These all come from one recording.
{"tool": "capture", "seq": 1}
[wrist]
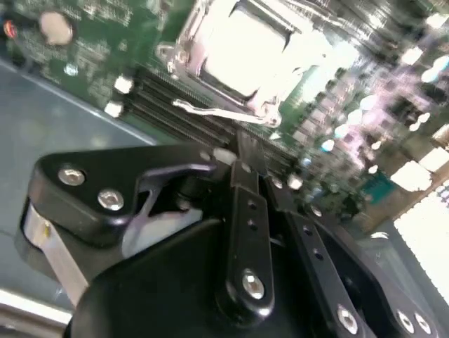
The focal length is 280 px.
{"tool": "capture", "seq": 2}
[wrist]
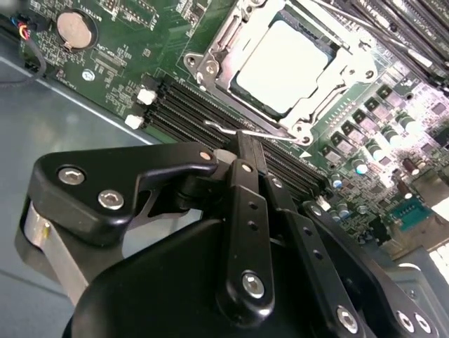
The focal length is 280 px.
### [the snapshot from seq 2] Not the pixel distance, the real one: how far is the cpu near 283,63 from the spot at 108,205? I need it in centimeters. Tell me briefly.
Somewhere around 13.1 cm.

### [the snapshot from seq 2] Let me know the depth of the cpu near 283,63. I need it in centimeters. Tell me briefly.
Around 16.0 cm.

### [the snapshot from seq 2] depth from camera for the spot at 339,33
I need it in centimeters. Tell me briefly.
Approximately 15.5 cm.

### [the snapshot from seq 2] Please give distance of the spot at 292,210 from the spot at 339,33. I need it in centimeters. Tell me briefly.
11.1 cm

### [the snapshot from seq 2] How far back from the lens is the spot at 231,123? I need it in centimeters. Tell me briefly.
Close to 19.2 cm.

